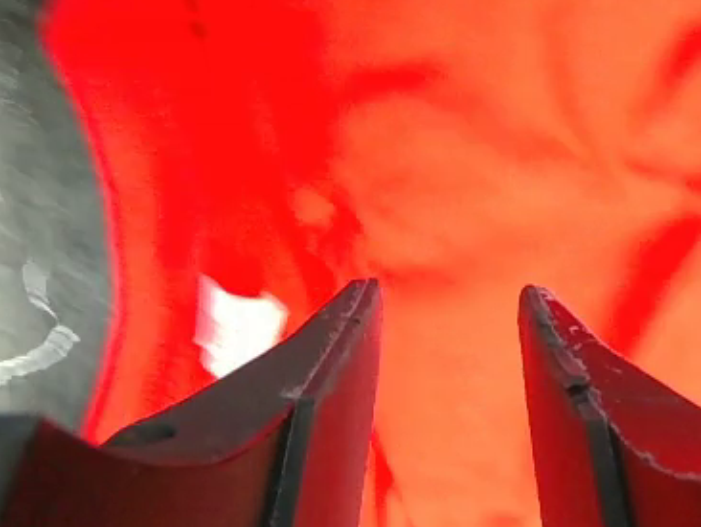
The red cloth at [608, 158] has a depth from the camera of 0.254 metres.
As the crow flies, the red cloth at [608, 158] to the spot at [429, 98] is 0.072 metres.
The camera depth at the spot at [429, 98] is 0.229 metres.
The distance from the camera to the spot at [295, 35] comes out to 0.207 metres.
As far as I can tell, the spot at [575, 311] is 0.277 metres from the camera.
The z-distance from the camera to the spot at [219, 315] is 0.229 metres.
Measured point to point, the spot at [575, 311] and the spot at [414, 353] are 0.064 metres apart.
